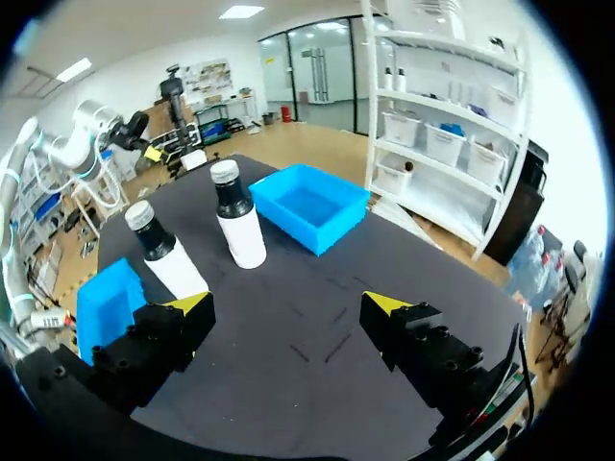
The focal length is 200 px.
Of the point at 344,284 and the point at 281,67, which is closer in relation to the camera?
the point at 344,284

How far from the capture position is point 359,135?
3.194 metres

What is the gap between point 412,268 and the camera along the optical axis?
342mm

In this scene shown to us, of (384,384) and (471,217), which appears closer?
(384,384)

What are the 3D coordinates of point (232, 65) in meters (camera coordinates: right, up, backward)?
(-1.449, 3.583, -3.349)

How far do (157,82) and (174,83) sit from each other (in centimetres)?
182.6

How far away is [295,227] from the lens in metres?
0.395

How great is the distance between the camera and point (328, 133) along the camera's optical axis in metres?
3.342

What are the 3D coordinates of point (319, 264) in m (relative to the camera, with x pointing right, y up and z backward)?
(0.043, -0.074, -0.374)

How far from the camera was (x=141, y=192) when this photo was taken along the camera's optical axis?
2.350m

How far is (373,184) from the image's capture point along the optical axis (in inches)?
64.46

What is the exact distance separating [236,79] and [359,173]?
3.729 meters

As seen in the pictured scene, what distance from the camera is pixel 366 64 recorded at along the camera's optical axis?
233.3 centimetres

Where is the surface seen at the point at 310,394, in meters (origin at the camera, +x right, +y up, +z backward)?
(0.019, -0.228, -0.203)

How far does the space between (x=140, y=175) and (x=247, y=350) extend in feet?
13.188

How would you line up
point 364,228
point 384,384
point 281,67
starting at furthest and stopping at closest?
point 281,67 → point 364,228 → point 384,384

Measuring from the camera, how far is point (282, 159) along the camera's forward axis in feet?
8.471

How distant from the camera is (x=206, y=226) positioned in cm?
48.1

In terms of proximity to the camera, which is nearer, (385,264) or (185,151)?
(385,264)

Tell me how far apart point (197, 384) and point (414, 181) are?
1.959 metres

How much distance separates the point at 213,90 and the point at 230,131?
3.540 ft

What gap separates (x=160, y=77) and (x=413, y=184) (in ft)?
14.905

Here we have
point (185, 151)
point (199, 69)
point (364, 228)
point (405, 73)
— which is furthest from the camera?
point (199, 69)
